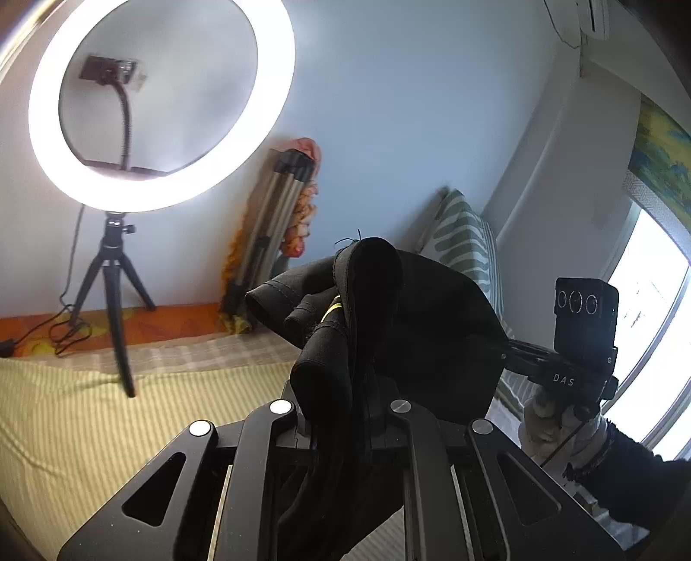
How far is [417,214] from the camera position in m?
0.740

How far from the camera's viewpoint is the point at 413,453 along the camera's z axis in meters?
0.061

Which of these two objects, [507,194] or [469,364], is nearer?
[469,364]

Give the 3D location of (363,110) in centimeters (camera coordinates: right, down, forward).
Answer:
(3.8, -31.3, 39.2)

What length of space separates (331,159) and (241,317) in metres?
0.312

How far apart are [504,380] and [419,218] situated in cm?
57.6

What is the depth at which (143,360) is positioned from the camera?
0.275 m

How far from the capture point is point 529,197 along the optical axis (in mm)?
1019

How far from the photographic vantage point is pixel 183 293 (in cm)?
39.5

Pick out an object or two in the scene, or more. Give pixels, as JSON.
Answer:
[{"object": "black pants", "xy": [410, 328]}, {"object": "striped bedspread", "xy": [87, 423]}]

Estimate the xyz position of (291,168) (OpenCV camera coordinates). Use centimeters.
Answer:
(-7.0, -16.7, 34.0)

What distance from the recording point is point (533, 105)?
80.5 cm

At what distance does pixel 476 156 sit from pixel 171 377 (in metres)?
1.010

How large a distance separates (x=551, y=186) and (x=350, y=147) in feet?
3.844

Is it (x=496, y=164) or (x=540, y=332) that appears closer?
(x=496, y=164)

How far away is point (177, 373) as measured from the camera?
0.953ft

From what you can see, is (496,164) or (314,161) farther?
(496,164)

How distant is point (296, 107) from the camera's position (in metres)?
0.319
